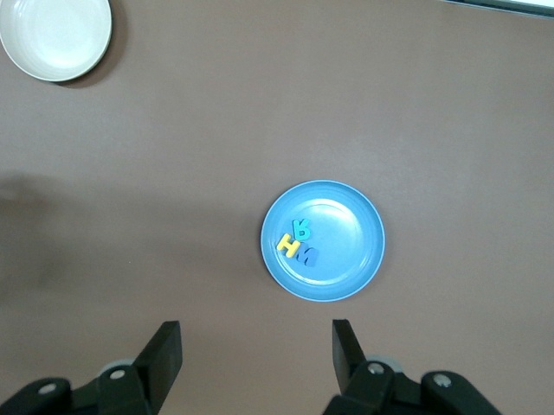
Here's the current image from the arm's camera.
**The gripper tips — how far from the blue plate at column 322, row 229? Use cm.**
around 39.9 centimeters

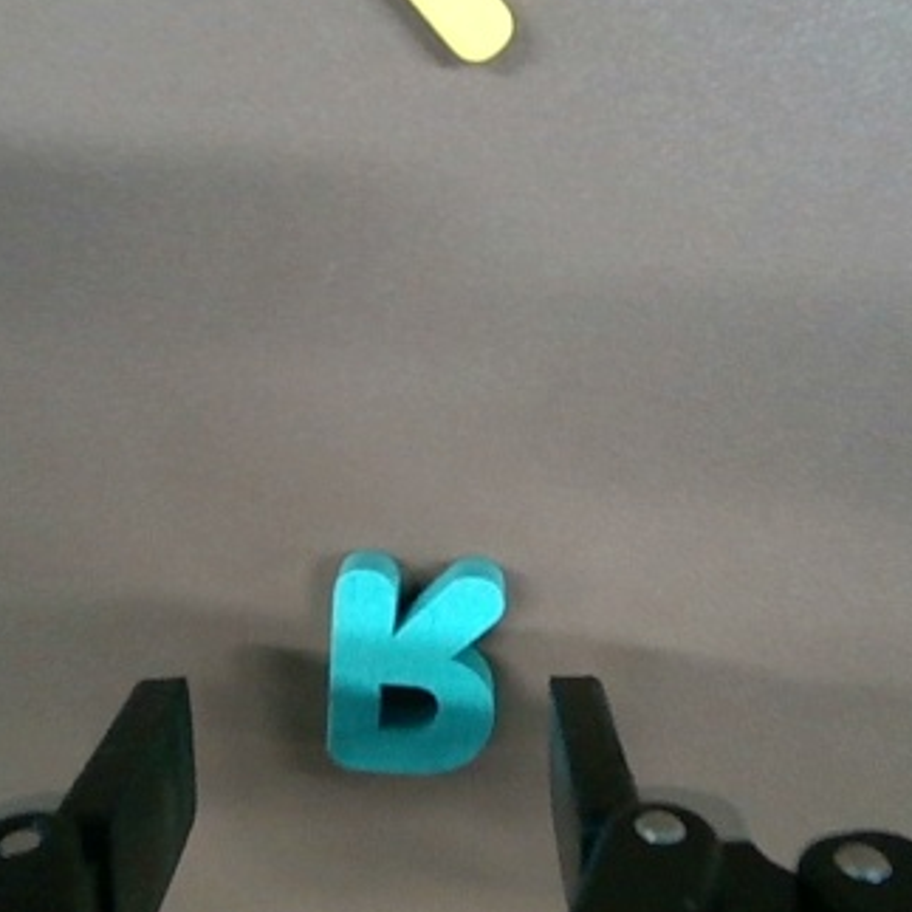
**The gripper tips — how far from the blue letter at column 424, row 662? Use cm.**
around 1.3 centimeters

